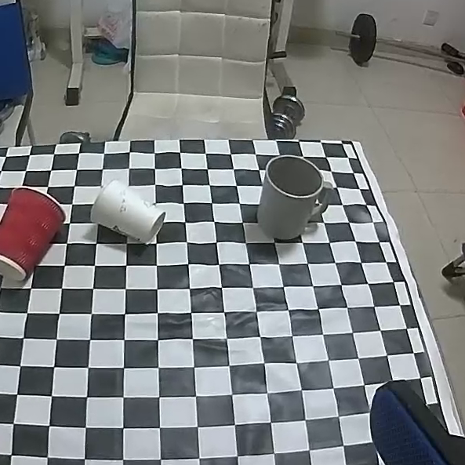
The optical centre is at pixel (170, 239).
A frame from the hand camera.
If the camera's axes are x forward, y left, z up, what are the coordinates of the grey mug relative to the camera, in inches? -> (25.6, -6.6, 2.6)
